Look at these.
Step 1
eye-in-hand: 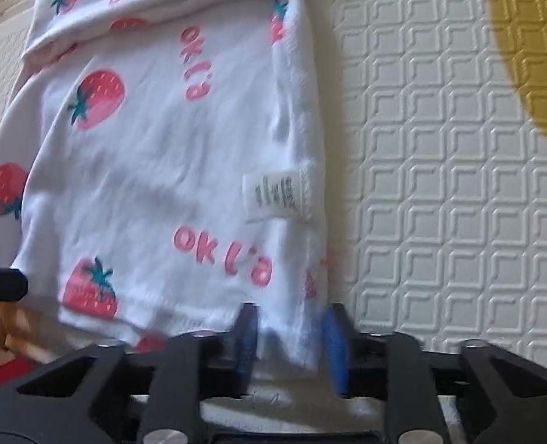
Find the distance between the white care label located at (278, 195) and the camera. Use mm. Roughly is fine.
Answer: 183
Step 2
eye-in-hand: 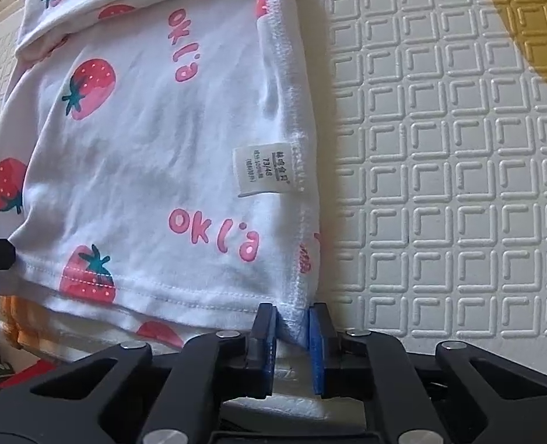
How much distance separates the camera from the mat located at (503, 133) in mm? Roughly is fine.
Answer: 149
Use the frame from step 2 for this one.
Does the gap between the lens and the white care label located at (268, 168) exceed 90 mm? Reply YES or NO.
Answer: YES
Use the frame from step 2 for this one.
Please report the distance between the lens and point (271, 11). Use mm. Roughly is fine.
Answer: 181
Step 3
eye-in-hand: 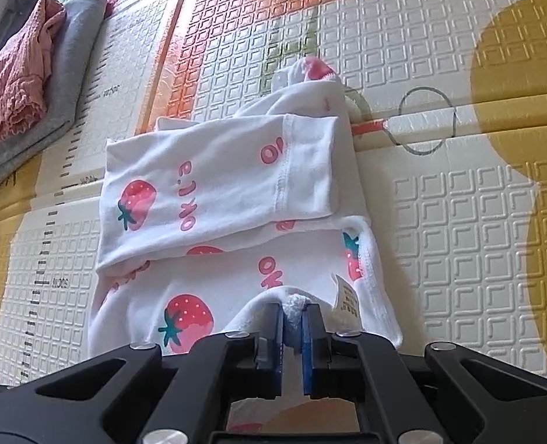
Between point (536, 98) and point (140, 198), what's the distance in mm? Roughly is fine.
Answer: 290
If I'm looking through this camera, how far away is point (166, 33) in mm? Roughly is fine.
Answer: 445
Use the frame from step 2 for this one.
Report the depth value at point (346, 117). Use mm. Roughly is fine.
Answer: 177
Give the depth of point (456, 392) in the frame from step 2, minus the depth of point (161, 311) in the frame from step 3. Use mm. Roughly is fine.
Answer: -225
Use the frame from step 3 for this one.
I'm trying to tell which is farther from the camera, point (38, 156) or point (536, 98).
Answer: point (38, 156)
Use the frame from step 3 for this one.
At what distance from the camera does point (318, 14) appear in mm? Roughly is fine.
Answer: 340
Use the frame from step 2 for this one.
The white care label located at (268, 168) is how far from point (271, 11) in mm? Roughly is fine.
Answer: 74
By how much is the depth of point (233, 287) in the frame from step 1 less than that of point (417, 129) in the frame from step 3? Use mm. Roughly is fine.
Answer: 70
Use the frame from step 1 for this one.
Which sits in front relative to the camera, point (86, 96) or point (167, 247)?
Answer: point (167, 247)
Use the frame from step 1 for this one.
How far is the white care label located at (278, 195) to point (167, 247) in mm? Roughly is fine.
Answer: 64
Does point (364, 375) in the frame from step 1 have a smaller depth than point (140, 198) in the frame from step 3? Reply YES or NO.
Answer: YES
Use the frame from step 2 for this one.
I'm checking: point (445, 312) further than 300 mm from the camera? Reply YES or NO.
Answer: NO
